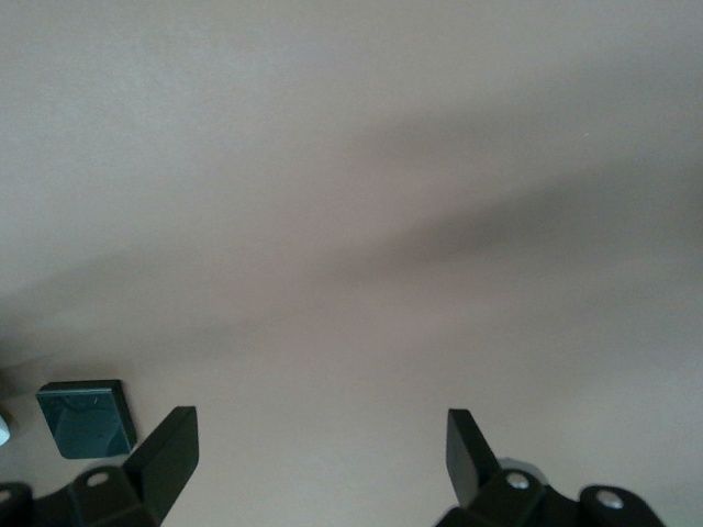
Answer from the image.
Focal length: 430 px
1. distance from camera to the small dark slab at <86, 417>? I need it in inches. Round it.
16 inches
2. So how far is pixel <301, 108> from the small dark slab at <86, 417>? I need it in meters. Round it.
0.35 meters
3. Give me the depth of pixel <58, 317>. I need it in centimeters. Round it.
38 centimeters
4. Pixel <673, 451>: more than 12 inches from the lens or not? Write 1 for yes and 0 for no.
1
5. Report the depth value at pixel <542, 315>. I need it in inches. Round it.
15 inches
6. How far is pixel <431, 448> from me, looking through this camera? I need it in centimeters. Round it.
45 centimeters
